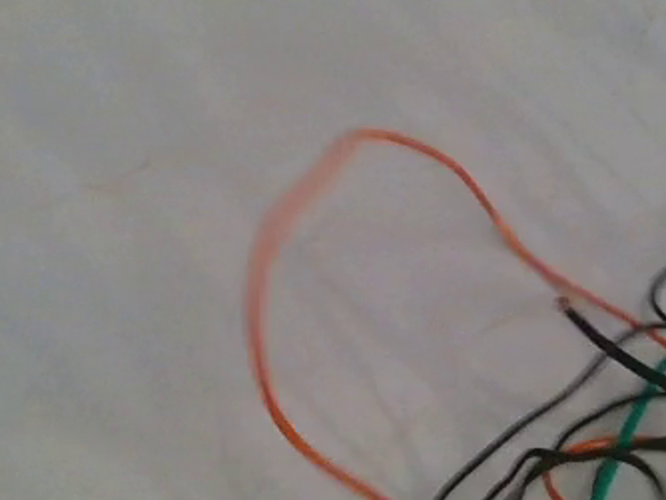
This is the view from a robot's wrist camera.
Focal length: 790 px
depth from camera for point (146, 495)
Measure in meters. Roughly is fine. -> About 0.15 meters from the camera.
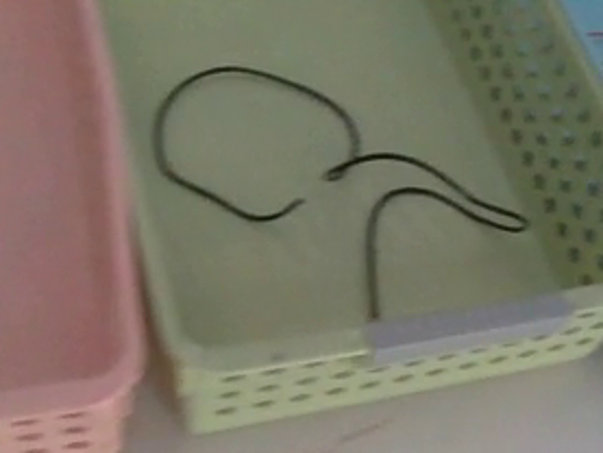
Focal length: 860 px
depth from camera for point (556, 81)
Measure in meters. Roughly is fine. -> About 0.40 meters from the camera.
